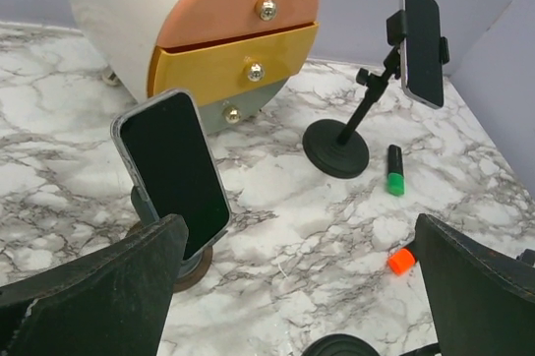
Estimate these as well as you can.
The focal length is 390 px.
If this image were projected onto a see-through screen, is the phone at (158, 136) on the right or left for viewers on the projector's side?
left

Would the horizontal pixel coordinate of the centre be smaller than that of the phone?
no

